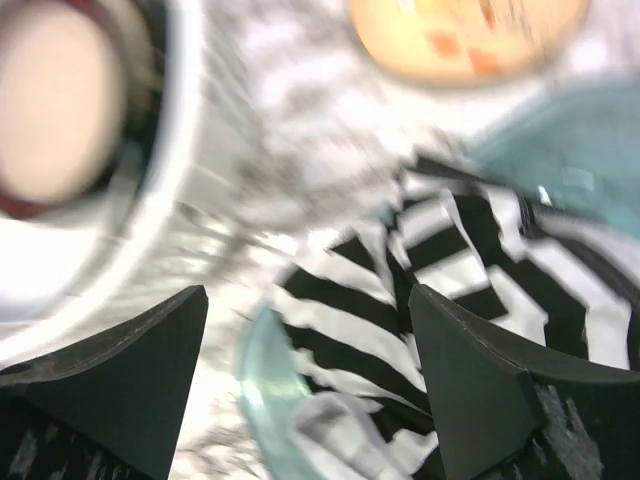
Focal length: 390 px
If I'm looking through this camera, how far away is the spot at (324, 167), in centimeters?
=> 36.7 centimeters
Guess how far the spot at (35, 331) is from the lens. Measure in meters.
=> 0.225 meters
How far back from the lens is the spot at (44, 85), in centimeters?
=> 33.6 centimeters
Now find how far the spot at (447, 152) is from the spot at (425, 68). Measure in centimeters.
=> 7.6 centimeters
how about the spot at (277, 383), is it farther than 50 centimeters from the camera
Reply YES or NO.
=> NO
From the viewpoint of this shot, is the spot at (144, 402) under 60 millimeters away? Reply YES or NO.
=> NO
